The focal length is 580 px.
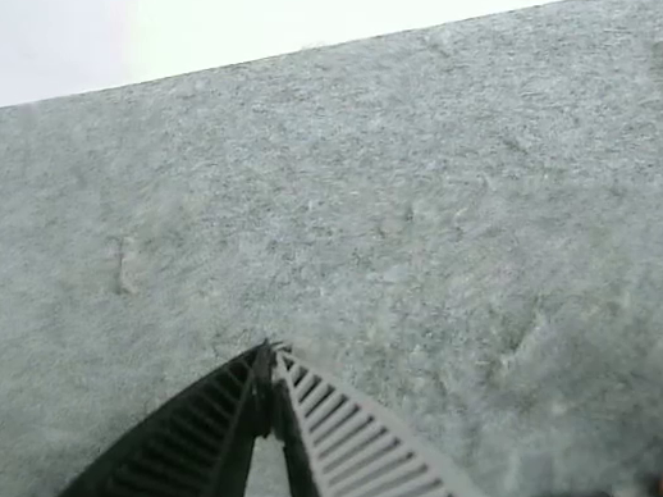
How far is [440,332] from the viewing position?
0.761 feet

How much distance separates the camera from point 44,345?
0.836 ft

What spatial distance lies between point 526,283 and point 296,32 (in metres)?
0.269

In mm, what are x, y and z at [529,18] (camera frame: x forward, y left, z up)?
(419, -138, 161)

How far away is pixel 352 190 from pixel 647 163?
144mm

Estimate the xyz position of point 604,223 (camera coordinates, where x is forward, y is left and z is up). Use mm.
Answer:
(265, -122, 11)

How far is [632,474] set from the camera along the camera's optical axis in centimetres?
18.3

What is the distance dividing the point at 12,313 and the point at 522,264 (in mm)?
239

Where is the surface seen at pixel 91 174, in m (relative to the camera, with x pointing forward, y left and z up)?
(0.349, 0.147, 0.045)

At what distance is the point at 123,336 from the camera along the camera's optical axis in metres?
0.252

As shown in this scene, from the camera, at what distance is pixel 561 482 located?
0.185 meters

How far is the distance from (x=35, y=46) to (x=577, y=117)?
0.359 m

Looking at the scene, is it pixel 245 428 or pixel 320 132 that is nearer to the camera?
pixel 245 428

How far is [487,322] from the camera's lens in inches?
9.17

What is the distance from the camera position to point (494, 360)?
8.65 inches

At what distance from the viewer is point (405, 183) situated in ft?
0.998

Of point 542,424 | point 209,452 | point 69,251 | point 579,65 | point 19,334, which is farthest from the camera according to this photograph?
point 579,65

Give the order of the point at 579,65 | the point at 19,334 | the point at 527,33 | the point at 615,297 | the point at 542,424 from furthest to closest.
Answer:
the point at 527,33
the point at 579,65
the point at 19,334
the point at 615,297
the point at 542,424

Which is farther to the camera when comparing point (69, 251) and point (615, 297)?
point (69, 251)

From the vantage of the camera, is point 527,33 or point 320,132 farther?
point 527,33

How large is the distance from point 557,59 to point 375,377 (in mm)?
260

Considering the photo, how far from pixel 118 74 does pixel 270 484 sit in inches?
13.39

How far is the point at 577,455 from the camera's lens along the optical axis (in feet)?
0.623
